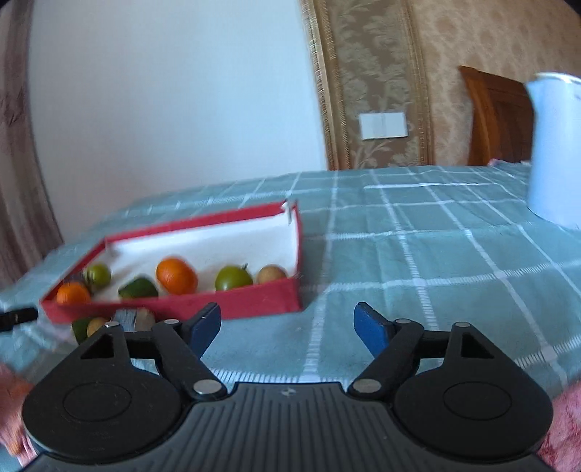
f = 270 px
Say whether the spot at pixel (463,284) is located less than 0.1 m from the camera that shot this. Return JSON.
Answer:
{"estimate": false}
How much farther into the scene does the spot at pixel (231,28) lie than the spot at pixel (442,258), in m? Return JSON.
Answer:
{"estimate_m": 0.462}
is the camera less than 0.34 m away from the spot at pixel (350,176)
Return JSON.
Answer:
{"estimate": false}
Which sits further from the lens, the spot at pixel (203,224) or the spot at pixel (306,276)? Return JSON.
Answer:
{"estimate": "spot at pixel (203,224)"}
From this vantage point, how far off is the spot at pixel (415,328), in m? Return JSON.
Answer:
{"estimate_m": 0.084}
